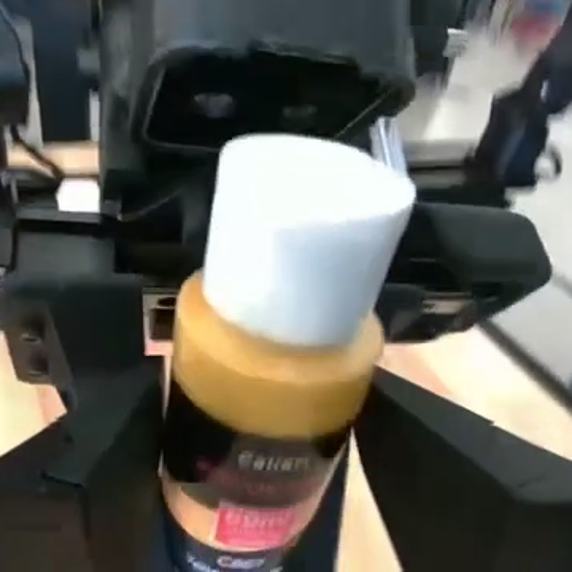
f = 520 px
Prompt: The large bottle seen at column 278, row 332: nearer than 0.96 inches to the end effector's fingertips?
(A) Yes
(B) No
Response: (B) No

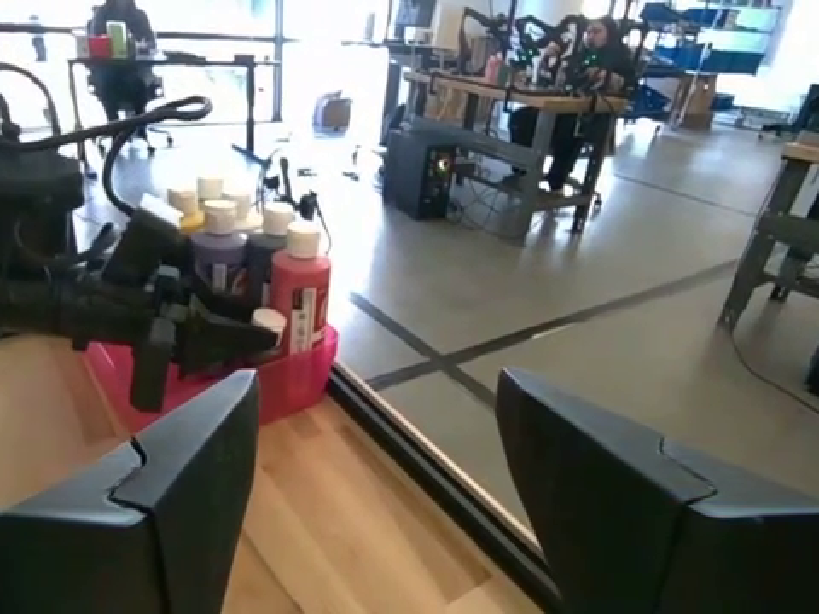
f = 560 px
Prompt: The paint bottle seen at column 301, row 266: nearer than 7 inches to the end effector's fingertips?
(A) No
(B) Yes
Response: (A) No

